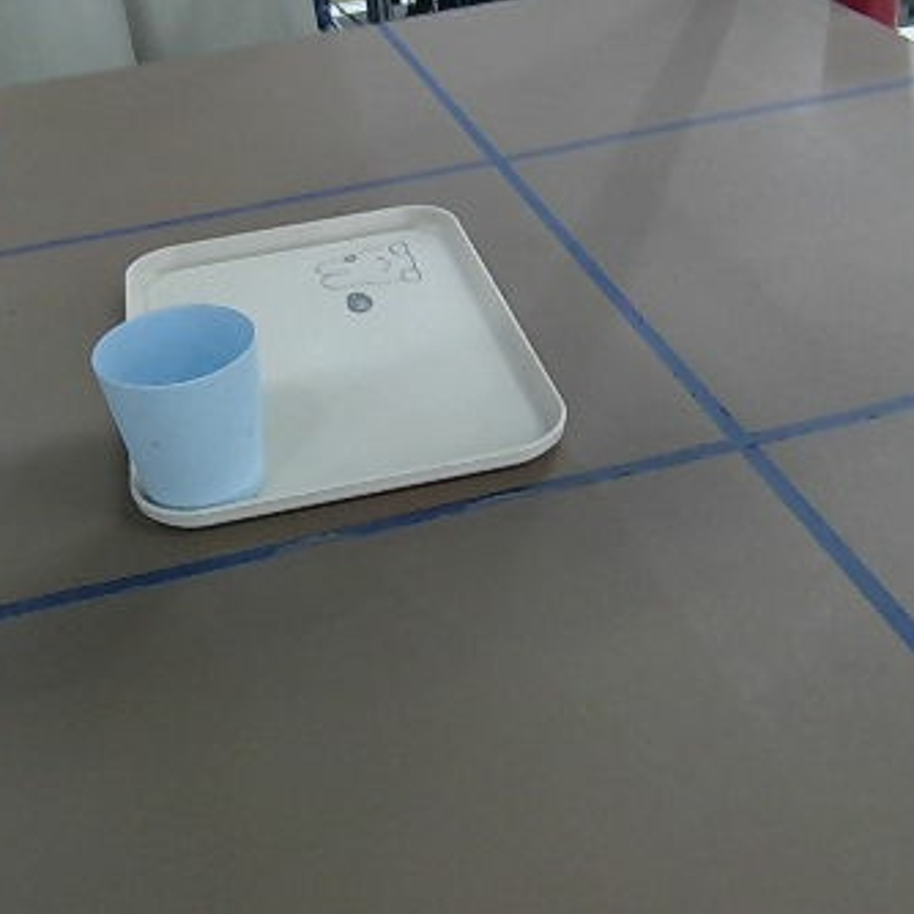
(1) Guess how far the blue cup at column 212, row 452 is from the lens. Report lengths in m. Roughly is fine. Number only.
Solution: 0.59
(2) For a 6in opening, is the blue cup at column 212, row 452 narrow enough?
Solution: yes
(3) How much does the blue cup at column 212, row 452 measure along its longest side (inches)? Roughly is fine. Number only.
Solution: 4
